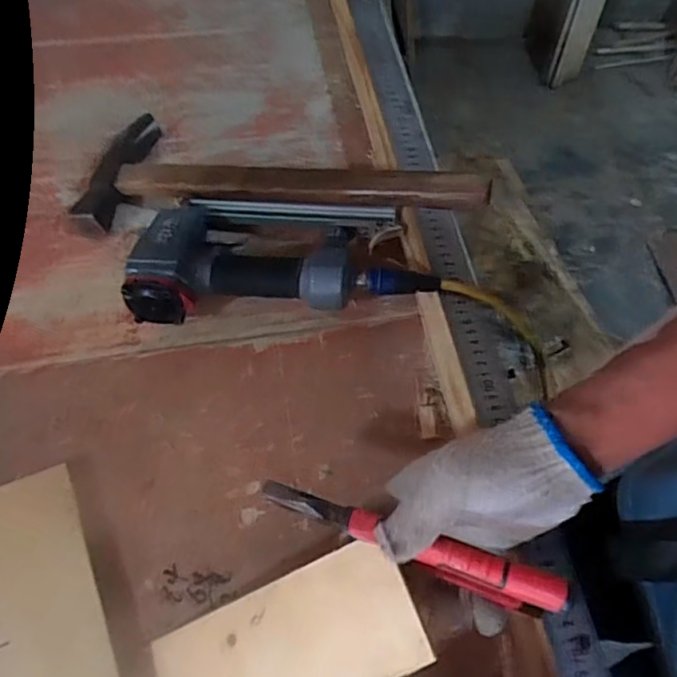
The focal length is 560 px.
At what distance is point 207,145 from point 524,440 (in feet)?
1.58

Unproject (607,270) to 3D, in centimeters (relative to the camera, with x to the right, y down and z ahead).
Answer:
(71.3, -18.1, 149.1)

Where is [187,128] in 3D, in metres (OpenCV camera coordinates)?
(-0.172, -0.239, 0.640)

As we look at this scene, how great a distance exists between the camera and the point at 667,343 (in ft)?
1.10

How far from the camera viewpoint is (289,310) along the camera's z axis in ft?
1.79

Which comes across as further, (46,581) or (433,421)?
(433,421)

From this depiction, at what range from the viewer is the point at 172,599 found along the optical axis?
1.376 feet

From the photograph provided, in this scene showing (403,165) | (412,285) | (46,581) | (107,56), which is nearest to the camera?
(46,581)

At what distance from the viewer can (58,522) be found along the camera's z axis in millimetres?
430

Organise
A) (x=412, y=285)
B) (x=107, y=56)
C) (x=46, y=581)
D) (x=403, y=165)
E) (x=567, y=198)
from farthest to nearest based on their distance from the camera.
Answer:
(x=567, y=198)
(x=107, y=56)
(x=403, y=165)
(x=412, y=285)
(x=46, y=581)

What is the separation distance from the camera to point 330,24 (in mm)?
723

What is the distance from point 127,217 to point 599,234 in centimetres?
136.9

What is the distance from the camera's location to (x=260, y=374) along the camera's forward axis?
50.9 centimetres

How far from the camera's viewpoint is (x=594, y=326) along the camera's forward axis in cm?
135.1

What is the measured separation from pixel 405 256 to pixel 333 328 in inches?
4.24

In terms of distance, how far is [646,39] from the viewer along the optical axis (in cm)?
178.3

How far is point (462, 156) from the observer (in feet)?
5.16

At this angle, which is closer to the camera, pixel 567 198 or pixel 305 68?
pixel 305 68

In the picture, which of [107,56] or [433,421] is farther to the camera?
[107,56]

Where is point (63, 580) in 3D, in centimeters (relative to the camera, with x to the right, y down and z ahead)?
(-20.2, 17.7, 41.3)

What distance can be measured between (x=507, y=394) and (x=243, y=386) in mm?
228

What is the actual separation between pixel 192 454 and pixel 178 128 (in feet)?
1.24

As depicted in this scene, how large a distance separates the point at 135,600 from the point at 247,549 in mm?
87
